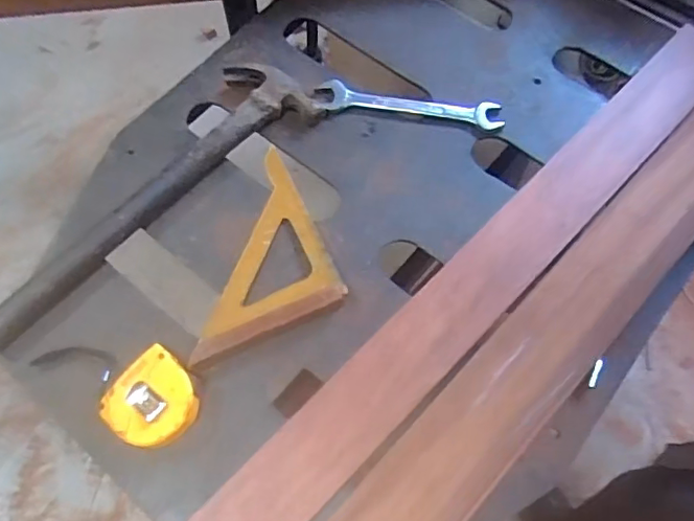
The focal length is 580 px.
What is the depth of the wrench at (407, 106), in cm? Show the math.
Edge pixels: (315, 97), (504, 121)
Actual size parallel to the image plane ≈ 19.1 cm
Size in the image = √((504 - 315)² + (121 - 97)²) = 191 px
Distance from the camera = focal length × actual size / size in the image = 580 × 19.1 / 191 = 58.0 cm
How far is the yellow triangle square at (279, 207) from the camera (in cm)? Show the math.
Edge pixels: (275, 146), (192, 366)
Actual size parallel to the image plane ≈ 20.6 cm
Size in the image = √((275 - 192)² + (366 - 146)²) = 235 px
Distance from the camera = focal length × actual size / size in the image = 580 × 20.6 / 235 = 50.8 cm
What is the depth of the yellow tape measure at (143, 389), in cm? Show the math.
Edge pixels: (118, 437), (186, 369)
Actual size parallel to the image plane ≈ 7.7 cm
Size in the image = √((186 - 118)² + (437 - 369)²) = 96 px
Distance from the camera = focal length × actual size / size in the image = 580 × 7.7 / 96 = 46.5 cm
